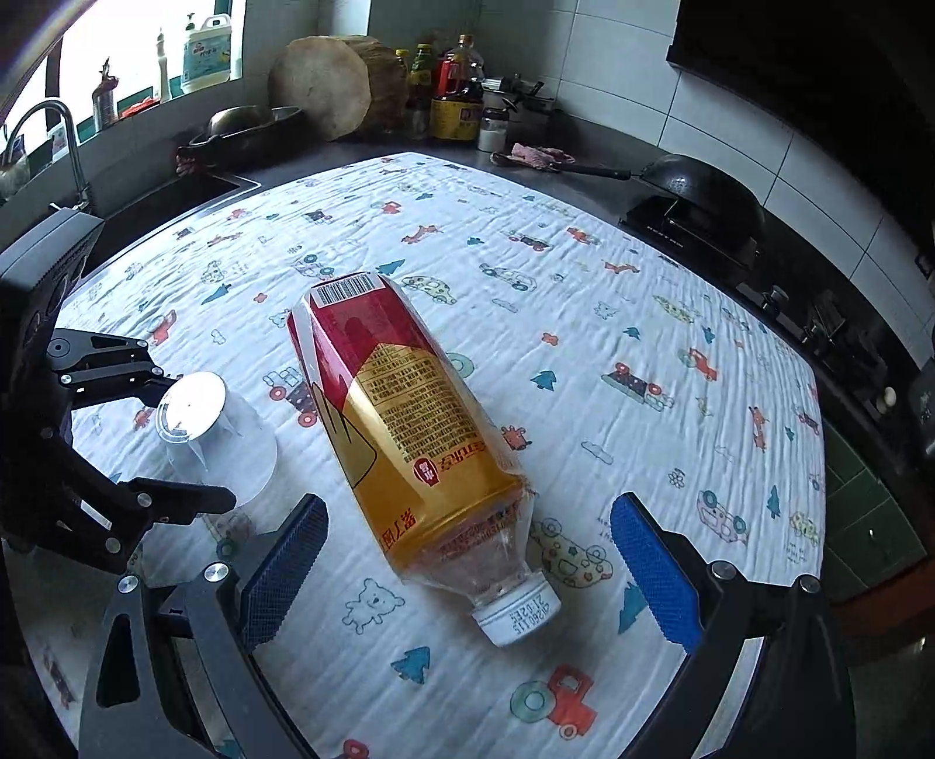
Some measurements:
Depth comparison of the wok and the bottle: the farther is the wok.
From the image, the width of the bottle is estimated at 2.3 inches.
